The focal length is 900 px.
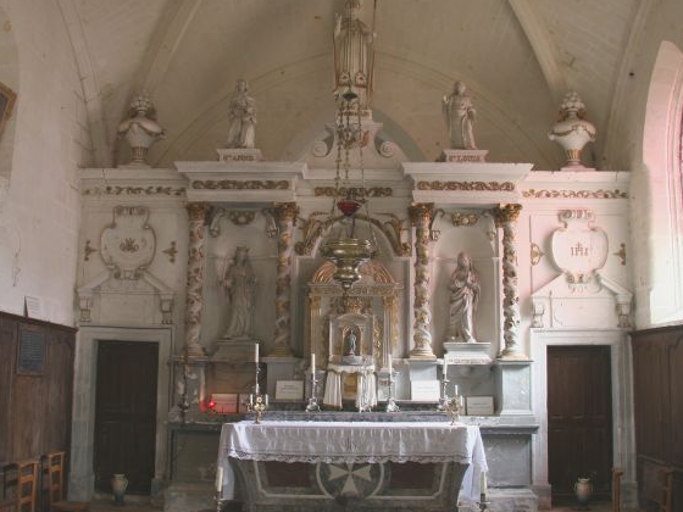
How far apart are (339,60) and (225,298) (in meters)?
3.91

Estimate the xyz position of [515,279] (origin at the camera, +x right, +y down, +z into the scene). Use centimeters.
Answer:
(245, 34, 1274)

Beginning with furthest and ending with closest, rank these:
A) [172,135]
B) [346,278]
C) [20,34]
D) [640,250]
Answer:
[172,135] > [640,250] > [20,34] > [346,278]

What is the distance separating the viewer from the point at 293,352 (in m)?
12.7

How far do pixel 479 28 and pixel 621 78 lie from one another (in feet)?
7.98

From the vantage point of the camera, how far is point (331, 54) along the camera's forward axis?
15.3 meters

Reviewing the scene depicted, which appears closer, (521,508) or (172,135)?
(521,508)

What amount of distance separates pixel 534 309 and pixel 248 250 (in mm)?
4210

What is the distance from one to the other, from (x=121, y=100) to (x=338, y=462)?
7076 mm

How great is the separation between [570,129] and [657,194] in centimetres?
162

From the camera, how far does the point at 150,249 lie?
13.1 metres

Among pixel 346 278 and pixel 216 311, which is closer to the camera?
pixel 346 278

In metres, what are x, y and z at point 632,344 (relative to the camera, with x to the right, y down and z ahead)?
(4.11, 1.25, 12.80)

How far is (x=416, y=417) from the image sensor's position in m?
11.2

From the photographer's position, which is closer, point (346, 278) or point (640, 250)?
point (346, 278)

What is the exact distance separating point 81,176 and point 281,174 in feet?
9.76

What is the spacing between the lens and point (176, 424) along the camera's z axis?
12.1 metres

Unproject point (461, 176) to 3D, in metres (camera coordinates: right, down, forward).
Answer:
(1.70, -1.13, 12.78)

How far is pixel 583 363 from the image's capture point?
1310cm

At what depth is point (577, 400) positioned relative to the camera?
1300cm

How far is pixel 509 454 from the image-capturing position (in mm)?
12156

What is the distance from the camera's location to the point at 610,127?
539 inches

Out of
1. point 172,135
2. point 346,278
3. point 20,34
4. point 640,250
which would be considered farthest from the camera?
point 172,135
